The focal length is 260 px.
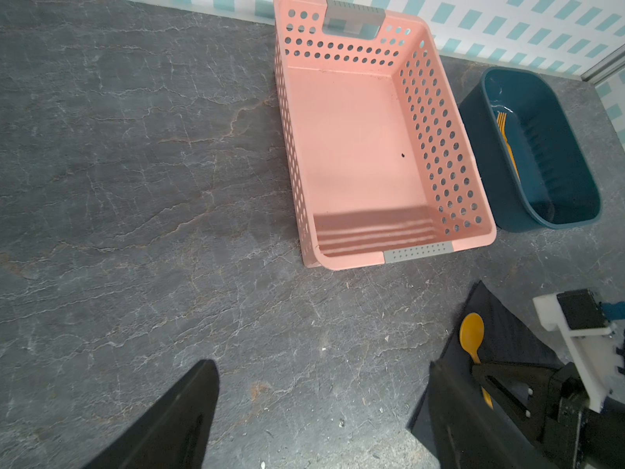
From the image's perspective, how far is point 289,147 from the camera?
0.297 metres

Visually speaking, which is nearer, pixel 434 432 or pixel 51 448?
pixel 434 432

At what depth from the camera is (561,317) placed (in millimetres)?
239

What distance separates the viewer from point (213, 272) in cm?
27.8

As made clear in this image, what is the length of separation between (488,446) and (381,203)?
0.301 meters

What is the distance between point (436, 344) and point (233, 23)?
0.486 meters

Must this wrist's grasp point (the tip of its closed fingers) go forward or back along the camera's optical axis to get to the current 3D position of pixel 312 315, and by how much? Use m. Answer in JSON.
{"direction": "forward", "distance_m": 0.196}

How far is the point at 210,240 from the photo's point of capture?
285 mm

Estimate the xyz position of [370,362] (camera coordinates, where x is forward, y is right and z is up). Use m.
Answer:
(0.293, 0.065, -0.133)

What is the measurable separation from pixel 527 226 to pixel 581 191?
13.1 cm

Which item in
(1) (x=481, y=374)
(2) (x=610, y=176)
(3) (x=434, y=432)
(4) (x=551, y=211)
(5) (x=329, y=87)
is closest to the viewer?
(3) (x=434, y=432)

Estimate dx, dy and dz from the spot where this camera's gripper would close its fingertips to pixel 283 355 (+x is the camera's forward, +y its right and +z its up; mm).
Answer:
(178, -32, -68)

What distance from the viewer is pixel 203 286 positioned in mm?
272

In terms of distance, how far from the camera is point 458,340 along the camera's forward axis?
324 millimetres

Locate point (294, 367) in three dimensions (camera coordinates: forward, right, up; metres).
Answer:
(0.274, -0.018, -0.128)

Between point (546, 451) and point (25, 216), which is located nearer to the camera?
point (546, 451)

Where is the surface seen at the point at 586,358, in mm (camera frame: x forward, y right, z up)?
(226, 243, -103)

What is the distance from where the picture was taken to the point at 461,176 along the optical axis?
0.311 meters

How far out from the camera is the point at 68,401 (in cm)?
22.7

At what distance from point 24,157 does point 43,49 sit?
0.125 meters

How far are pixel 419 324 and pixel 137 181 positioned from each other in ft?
1.164

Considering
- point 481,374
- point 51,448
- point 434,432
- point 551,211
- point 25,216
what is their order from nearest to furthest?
1. point 434,432
2. point 51,448
3. point 25,216
4. point 481,374
5. point 551,211

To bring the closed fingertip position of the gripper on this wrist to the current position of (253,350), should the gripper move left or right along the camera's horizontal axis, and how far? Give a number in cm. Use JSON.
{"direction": "left", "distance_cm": 6.1}

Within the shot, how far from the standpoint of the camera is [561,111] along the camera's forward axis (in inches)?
15.80

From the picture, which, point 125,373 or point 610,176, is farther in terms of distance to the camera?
point 610,176

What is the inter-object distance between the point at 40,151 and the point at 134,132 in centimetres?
8.4

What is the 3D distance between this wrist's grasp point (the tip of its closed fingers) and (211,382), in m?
0.039
